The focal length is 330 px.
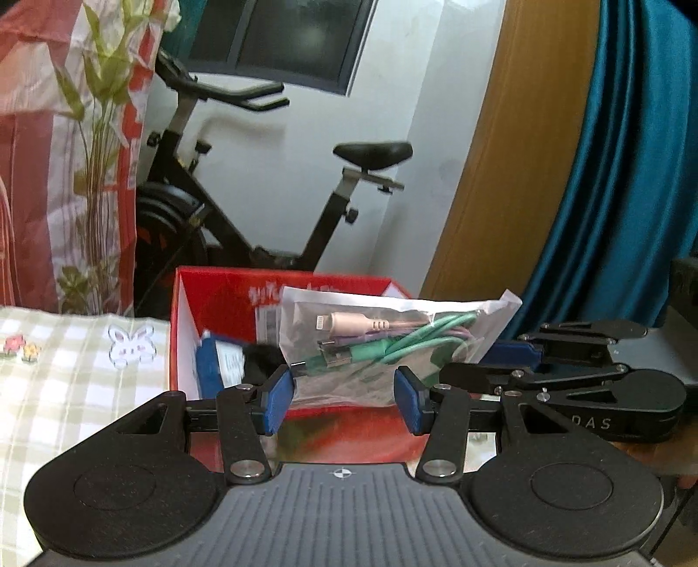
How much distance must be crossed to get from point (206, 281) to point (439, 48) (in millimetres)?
1242

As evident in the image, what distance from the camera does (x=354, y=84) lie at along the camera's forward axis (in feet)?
3.56

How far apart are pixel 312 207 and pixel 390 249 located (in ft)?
1.17

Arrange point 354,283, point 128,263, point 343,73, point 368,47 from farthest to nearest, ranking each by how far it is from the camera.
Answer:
1. point 343,73
2. point 368,47
3. point 128,263
4. point 354,283

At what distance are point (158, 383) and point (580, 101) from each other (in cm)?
111.8

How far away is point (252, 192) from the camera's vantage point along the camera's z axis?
1217mm

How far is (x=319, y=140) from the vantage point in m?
1.18

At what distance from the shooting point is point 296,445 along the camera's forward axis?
232mm

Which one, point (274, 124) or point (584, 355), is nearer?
point (584, 355)

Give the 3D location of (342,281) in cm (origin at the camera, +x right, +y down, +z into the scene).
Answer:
(-0.2, -2.0, 45.2)

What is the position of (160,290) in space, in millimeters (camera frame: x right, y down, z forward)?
(-653, -18, 1035)

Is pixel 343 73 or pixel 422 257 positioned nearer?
pixel 422 257

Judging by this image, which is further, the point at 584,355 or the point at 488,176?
the point at 488,176

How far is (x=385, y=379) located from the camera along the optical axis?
0.543 ft

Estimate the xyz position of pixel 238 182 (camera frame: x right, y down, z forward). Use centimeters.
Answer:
(-41.5, -44.8, 118.9)

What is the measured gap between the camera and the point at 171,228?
3.072 ft

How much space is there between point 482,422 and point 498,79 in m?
0.83

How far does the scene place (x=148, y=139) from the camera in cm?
80.3

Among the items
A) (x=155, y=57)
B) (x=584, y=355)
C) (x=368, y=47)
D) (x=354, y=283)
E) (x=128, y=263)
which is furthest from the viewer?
(x=368, y=47)

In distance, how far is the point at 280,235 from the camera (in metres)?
1.32

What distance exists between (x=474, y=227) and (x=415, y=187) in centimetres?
41.9

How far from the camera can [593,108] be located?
1.918 feet

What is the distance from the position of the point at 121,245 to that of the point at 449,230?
90.7 centimetres
